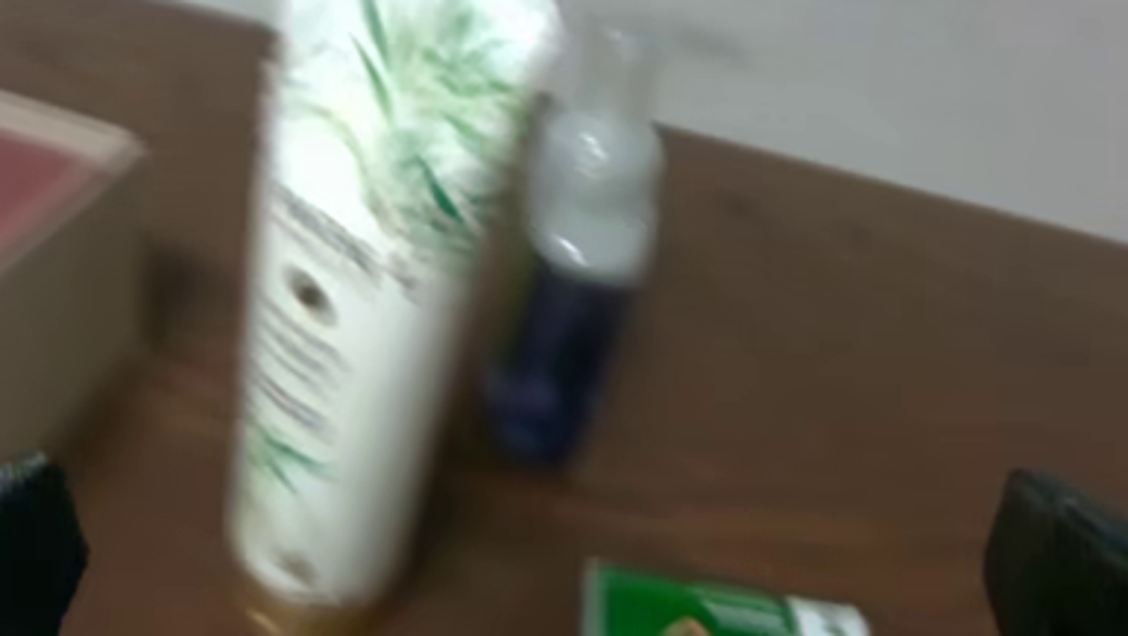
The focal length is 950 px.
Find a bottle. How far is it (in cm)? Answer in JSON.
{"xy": [596, 171], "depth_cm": 30.5}
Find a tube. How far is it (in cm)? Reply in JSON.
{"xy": [420, 21], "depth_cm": 18.6}
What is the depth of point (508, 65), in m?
0.18
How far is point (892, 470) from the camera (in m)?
0.39
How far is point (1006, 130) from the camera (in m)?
0.60
